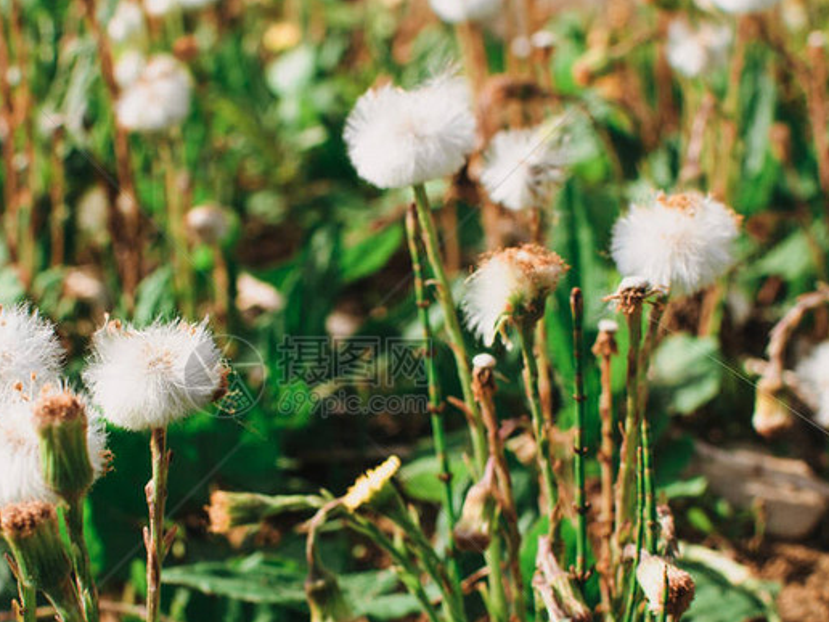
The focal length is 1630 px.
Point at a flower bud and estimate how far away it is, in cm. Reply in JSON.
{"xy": [68, 442], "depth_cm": 35.7}
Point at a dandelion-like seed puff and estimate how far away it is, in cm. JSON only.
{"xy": [155, 373], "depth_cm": 38.9}
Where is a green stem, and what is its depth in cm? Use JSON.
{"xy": [431, 368], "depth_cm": 45.9}
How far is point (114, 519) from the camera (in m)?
0.58
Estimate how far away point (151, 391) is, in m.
0.39
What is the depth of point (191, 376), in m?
0.39
